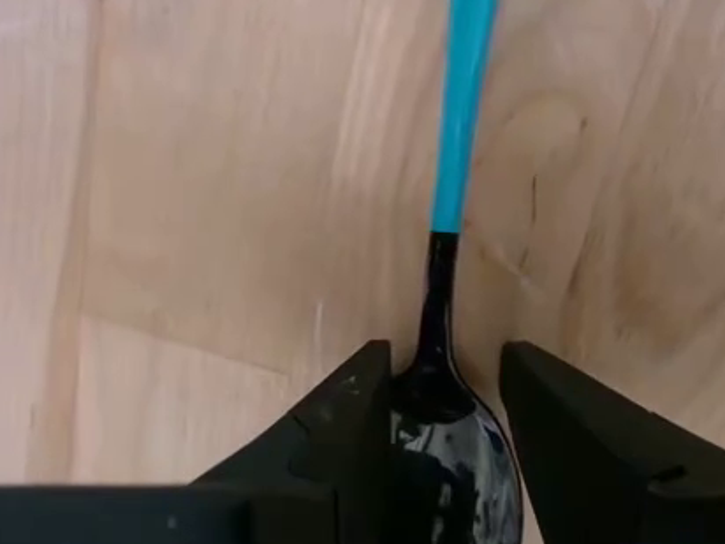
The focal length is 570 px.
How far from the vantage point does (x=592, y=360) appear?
0.102 metres

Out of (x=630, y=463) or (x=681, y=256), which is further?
(x=681, y=256)

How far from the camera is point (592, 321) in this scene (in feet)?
0.330

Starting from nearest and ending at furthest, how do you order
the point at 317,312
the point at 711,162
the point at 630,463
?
the point at 630,463, the point at 711,162, the point at 317,312

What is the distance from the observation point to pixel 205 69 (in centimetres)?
10.2

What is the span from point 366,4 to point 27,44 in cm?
6.4

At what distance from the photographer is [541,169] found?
95 millimetres

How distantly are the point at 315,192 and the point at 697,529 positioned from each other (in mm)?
77

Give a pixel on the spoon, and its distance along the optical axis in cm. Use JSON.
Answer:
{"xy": [460, 161], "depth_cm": 9.8}

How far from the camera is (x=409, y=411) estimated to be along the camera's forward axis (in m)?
0.107

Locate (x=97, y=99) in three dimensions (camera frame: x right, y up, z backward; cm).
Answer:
(-4.9, 3.2, -10.8)

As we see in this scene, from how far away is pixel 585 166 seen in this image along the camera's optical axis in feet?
0.307

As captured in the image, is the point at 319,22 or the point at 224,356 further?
the point at 224,356

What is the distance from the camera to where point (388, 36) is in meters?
0.094

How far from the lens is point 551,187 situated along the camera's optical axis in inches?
3.77

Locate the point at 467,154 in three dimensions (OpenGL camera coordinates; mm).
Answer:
(18, 20, -97)

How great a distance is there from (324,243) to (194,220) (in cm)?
2.6

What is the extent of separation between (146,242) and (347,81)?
50 millimetres
